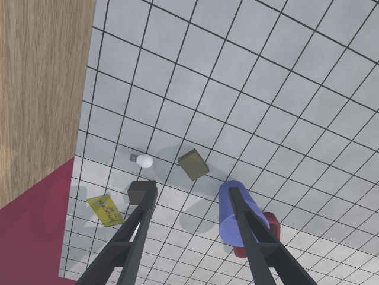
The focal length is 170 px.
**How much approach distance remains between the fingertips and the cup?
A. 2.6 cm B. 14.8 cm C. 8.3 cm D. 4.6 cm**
C.

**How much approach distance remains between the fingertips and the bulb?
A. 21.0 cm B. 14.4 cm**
B.

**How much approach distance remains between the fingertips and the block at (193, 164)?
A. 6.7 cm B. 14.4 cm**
B.

